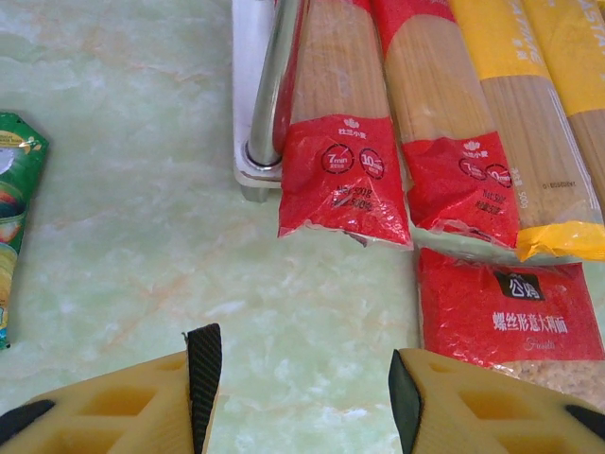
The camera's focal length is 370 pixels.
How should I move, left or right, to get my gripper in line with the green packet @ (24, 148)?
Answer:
Left.
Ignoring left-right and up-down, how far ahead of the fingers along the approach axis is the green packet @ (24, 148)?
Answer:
Around 7.6 inches.
